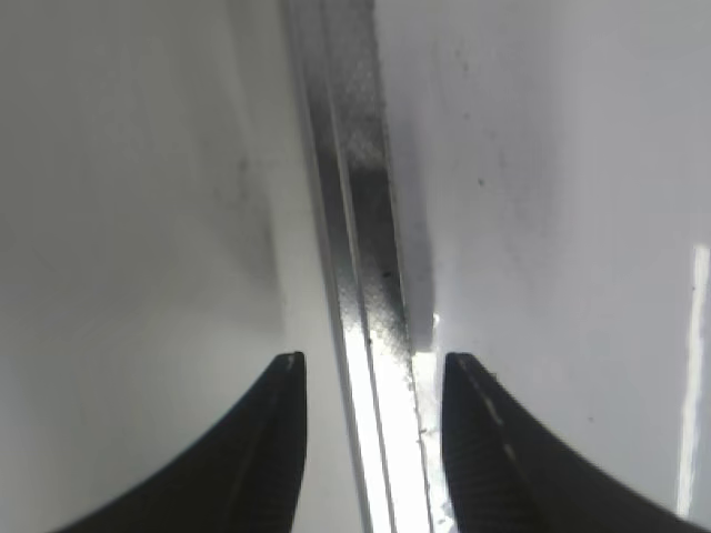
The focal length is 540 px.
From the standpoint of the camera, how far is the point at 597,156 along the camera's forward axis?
132 mm

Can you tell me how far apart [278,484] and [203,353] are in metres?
0.06

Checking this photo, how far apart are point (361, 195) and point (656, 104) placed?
2.89 inches

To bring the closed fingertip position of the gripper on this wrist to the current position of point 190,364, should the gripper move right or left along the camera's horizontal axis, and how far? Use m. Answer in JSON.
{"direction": "left", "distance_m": 0.044}

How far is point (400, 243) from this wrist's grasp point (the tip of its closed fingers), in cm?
4.0

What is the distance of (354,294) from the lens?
137 mm

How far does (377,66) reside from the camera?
0.397ft

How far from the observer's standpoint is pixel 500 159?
0.427 ft

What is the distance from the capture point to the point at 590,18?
4.88 inches

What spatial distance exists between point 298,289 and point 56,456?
0.256 ft

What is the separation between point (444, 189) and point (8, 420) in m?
0.12

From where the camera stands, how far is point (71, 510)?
0.15 metres

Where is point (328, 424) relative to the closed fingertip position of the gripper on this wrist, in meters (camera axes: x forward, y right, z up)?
(0.028, -0.010, -0.012)

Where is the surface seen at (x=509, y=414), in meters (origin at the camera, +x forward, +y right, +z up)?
(0.090, 0.025, -0.027)

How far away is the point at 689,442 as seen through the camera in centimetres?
16.4

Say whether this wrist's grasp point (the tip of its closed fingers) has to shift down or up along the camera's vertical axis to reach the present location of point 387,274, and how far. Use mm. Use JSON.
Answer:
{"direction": "up", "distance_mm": 29}

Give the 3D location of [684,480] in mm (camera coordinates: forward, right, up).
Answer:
(168, 101, -71)

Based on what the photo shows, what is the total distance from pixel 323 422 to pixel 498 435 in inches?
2.89

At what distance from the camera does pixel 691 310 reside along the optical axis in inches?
5.85

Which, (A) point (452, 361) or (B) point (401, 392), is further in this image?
(B) point (401, 392)

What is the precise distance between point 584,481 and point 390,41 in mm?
92

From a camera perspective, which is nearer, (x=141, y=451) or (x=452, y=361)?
(x=452, y=361)

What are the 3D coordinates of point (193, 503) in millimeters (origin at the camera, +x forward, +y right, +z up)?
(67, -20, -31)

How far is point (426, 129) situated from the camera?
4.96 inches
